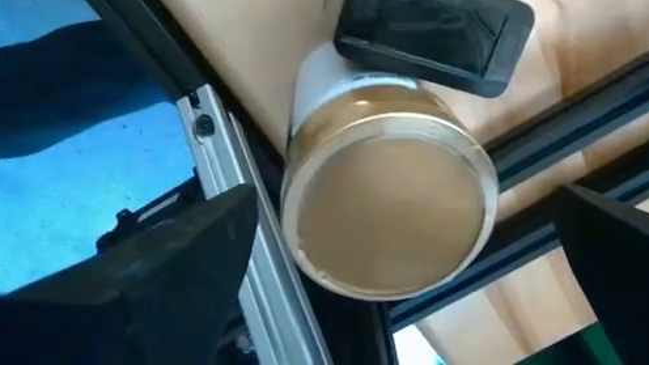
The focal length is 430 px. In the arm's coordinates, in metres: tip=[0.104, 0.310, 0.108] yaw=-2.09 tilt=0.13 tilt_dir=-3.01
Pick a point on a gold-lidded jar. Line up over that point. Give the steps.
Gold-lidded jar: pixel (387, 202)
Where the gripper would land: (413, 199)
Error right in the picture ≈ -0.006 m
Error up in the picture ≈ -0.001 m
Picture right, in the arm's axes = (cos(yaw), sin(yaw)) = (cos(-2.09), sin(-2.09)) = (-0.496, -0.868)
Picture up, in the arm's axes = (-sin(yaw), cos(yaw)) = (0.868, -0.496)
Move = error right × picture right + error up × picture up = -0.006 × (-0.496, -0.868) + (-0.001) × (0.868, -0.496) = (0.002, 0.006) m
Target = tip + move = (0.104, 0.310) + (0.002, 0.006) = (0.106, 0.316) m
Length of the move = √(0.002² + 0.006²) = 0.006 m
Lined up already (within 0.02 m)? 0.006 < 0.02, so yes
